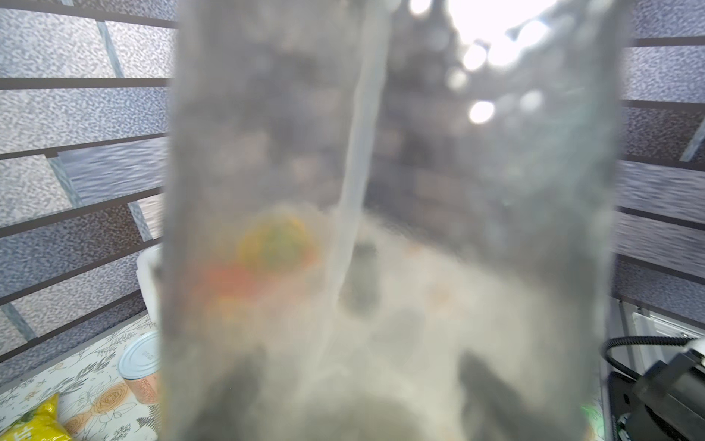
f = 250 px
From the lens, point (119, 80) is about 17 inches away.
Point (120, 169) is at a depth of 18 inches.
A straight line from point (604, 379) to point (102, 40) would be 37 inches long.
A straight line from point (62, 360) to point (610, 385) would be 35 inches long.
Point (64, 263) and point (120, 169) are 7 inches apart.
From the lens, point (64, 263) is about 17 inches away.
